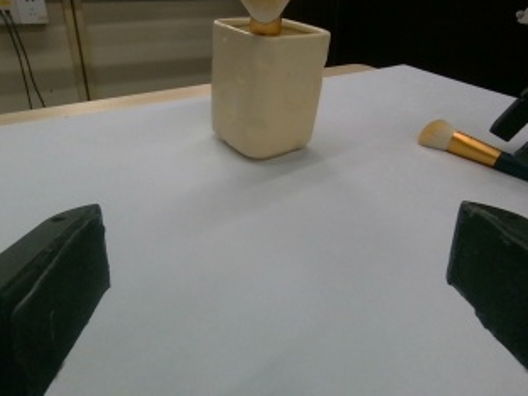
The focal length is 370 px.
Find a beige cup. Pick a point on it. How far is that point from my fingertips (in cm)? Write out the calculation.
Where the fingertips would meet: at (275, 215), depth ≈ 11.2 cm
Beige cup: at (267, 68), depth ≈ 28.3 cm
Ahead = object depth - fingertip depth = 28.3 - 11.2 = 17.1 cm
Right of the fingertips ≈ 1.0 cm
Down from the fingertips ≈ -10.4 cm
Distance = √(ahead² + right² + down²) = √(17.1² + 1.0² + (-10.4)²) = 20.0 cm
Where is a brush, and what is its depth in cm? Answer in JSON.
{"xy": [441, 139], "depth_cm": 37.3}
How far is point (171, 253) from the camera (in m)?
0.228
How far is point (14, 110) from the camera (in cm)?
128.3
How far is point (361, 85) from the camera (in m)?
0.561
